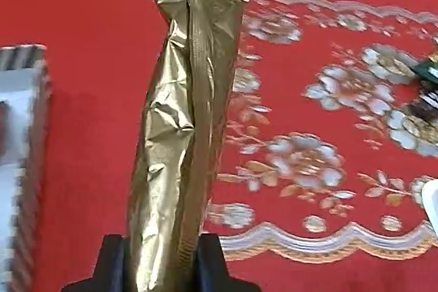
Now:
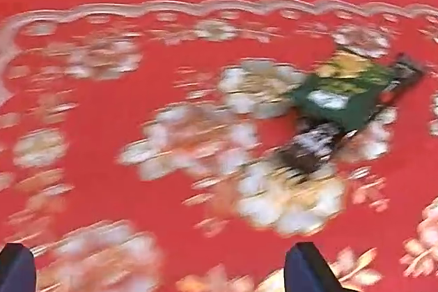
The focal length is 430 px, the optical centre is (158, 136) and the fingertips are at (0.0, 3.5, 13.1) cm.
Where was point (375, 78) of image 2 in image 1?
out of view
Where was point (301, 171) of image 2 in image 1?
[424, 120]
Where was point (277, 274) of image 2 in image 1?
[419, 180]
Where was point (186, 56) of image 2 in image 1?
[335, 36]
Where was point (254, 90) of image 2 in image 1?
[386, 65]
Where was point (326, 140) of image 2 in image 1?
out of view
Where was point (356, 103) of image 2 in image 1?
out of view
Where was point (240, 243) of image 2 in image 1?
[393, 157]
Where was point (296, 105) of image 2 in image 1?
[417, 78]
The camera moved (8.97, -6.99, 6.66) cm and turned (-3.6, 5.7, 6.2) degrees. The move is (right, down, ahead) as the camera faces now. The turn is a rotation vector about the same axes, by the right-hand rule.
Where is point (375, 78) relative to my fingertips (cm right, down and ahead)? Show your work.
In image 1: out of view, so can't triangulate
Depth ≈ 25.0 cm
Right of the camera ≈ 14.0 cm
Down from the camera ≈ -3.7 cm
From the fingertips = (right, down, depth) − fingertips = (14.0, -3.7, 25.0) − (0.0, 3.5, 13.1) = (14.0, -7.2, 11.9) cm
Between the fingers? no
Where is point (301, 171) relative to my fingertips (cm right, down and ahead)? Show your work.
In image 1: (424, 120)
Lens distortion: too large to triangulate
Depth ≈ 22.9 cm
Right of the camera ≈ 7.9 cm
Down from the camera ≈ 2.0 cm
From the fingertips = (right, down, depth) − fingertips = (7.9, 2.0, 22.9) − (0.0, 3.5, 13.1) = (7.9, -1.5, 9.8) cm
Between the fingers? no
